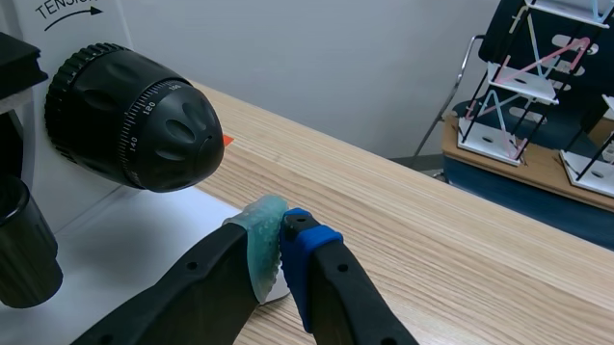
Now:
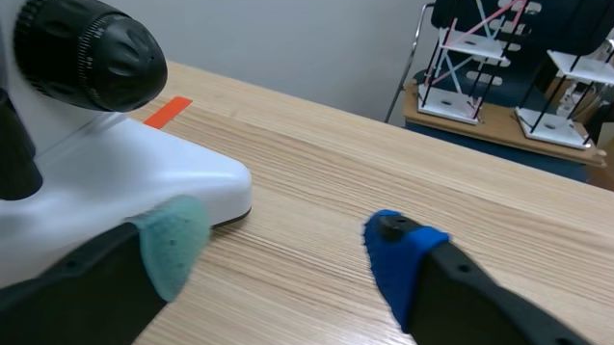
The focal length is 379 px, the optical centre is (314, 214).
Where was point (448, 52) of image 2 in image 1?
[496, 88]
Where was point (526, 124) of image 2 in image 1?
[572, 171]
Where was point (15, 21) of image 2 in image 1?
[50, 85]
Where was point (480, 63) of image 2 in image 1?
[528, 101]
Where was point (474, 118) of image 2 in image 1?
[517, 159]
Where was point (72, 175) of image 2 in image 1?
[98, 251]
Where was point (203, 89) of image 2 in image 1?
[246, 125]
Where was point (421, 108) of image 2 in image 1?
[461, 143]
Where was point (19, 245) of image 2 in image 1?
[26, 344]
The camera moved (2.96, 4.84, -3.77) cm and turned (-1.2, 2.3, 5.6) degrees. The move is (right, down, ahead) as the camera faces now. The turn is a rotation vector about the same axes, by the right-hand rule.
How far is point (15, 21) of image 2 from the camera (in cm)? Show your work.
In image 1: (50, 85)
Lens distortion: small
Corrected for the turn = (50, 85) rotated by (1.2, -2.3, -5.6) degrees = (13, 100)
Shift in y = 100 - 21 = 79 px
Pixels from centre = 100 - 214 = -114 px
Depth = (focal length * move down - pixels from centre * move ahead) / shift = (379 * 4.84 - (-114) * (-3.77)) / 79 = (1834.36 - 429.78) / 79 = 1404.58 / 79 = 17.8 cm
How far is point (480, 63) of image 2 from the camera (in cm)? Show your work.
In image 1: (528, 101)
Lens distortion: small
Corrected for the turn = (528, 101) rotated by (1.2, -2.3, -5.6) degrees = (498, 75)
Shift in x = 498 - 480 = 18 px
Pixels from centre = 498 - 314 = 184 px
Depth = (focal length * move right - pixels from centre * move ahead) / shift = (379 * 2.96 - 184 * (-3.77)) / 18 = (1121.84 - (-693.68)) / 18 = 1815.52 / 18 = 100.9 cm
